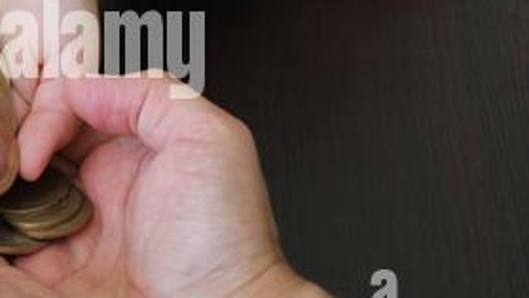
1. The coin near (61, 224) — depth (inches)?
About 23 inches.
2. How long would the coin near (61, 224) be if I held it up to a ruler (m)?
I'd put the coin near (61, 224) at 0.02 metres.
